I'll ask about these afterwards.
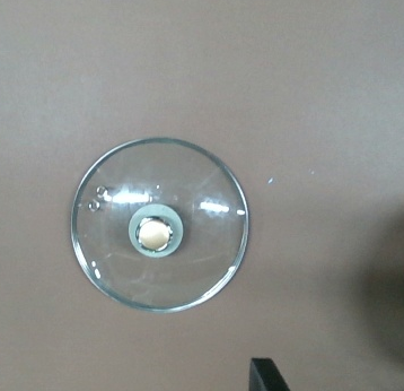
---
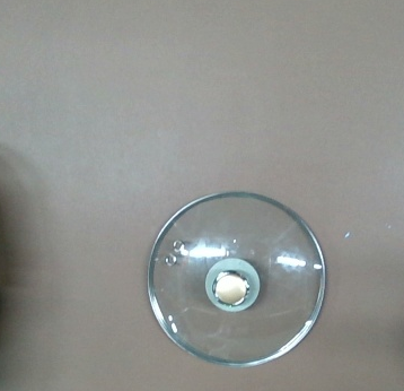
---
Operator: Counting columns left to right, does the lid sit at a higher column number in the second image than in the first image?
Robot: yes
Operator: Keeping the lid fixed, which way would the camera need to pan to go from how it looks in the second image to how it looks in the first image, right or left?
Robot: right
